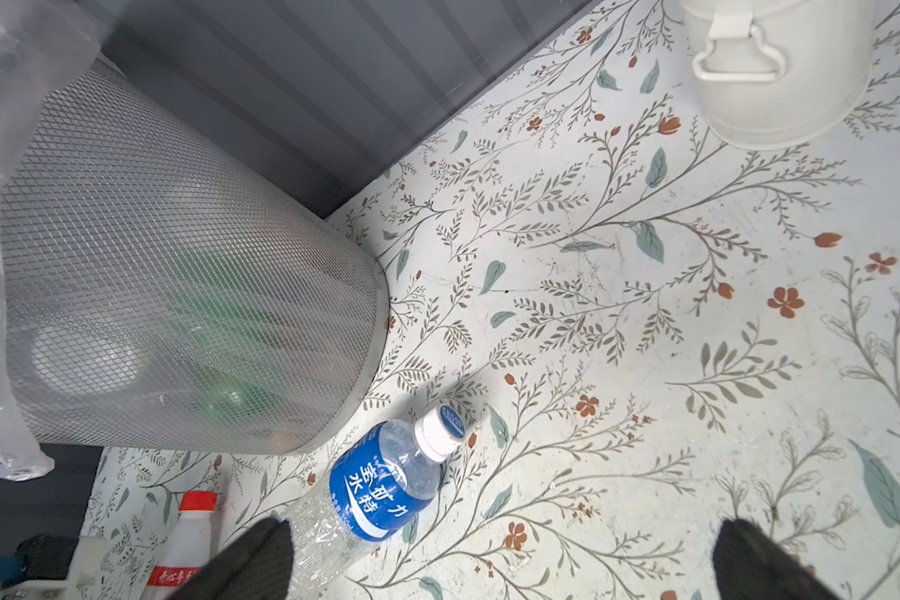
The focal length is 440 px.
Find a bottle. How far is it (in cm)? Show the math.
Pixel: (382, 479)
Endpoints: (336, 459), (398, 527)
Apparent span = √((398 - 336)² + (527 - 459)²) = 92 px
Actual span ≈ 6.0 cm
Distance = focal length × actual span / apparent span = 440 × 6.0 / 92 = 28.7 cm
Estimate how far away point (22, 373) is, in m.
0.23
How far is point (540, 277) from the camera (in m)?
0.34
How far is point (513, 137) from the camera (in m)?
0.42
